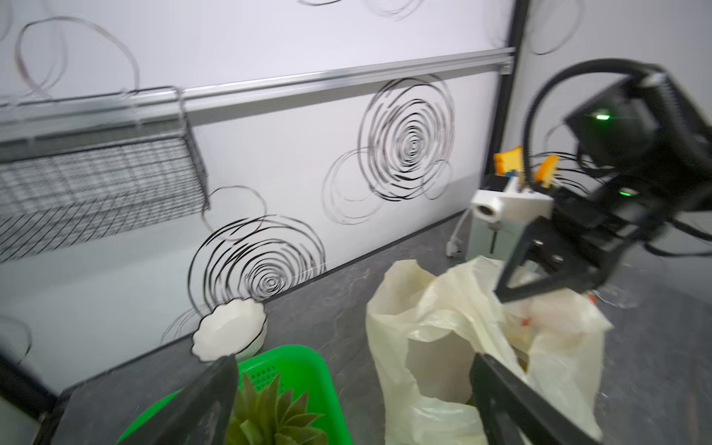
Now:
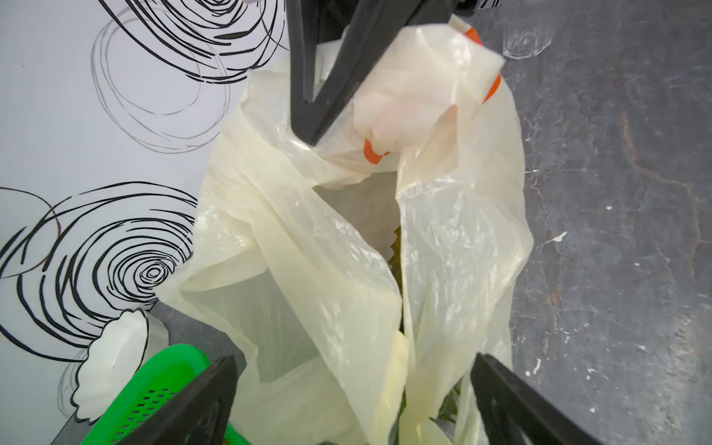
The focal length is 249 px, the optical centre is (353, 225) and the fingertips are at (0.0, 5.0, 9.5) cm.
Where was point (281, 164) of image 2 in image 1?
[481, 303]
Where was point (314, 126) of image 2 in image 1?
[509, 299]
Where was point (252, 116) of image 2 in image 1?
[475, 274]
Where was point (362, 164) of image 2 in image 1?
[515, 322]
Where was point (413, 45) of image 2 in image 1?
[572, 299]
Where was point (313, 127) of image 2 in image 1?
[508, 300]
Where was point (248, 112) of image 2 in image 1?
[474, 271]
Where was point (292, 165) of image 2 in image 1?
[489, 306]
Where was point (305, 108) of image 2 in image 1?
[505, 288]
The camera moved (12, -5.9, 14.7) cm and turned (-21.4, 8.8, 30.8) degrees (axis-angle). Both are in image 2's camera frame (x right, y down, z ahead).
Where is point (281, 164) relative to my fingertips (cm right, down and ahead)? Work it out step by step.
Same point in image 1: (481, 303)
Lens distortion: small
With the camera's turn undone = (481, 303) rotated by (21.4, -8.8, -30.8) degrees = (434, 148)
Parallax in x = 434 - 281 = 153 px
Pixels from centre = 434 - 353 = 81 px
Depth = (focal length × move right - pixels from centre × move ahead) / parallax = (249 × 12 - 81 × 14.7) / 153 = (2988 - 1190.7) / 153 = 1797.3 / 153 = 11.7 cm
Right of the camera ≈ -3.4 cm
Down from the camera ≈ -2.7 cm
Offset = (right, down, depth) - fingertips = (-3.4, -2.7, 11.7) - (0.0, 5.0, 9.5) = (-3.4, -7.7, 2.2) cm
Is that point where the fingertips would close? no
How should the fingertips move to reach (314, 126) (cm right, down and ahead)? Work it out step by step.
Same point in image 1: (509, 299)
Lens distortion: small
With the camera's turn undone = (509, 299) rotated by (21.4, -8.8, -30.8) degrees = (454, 132)
Parallax in x = 454 - 314 = 140 px
Pixels from centre = 454 - 353 = 101 px
Depth = (focal length × move right - pixels from centre × move ahead) / parallax = (249 × 12 - 101 × 14.7) / 140 = (2988 - 1484.7) / 140 = 1503.3 / 140 = 10.7 cm
Right of the camera ≈ -1.7 cm
Down from the camera ≈ -4.0 cm
Offset = (right, down, depth) - fingertips = (-1.7, -4.0, 10.7) - (0.0, 5.0, 9.5) = (-1.7, -9.0, 1.2) cm
Is that point where the fingertips would close? no
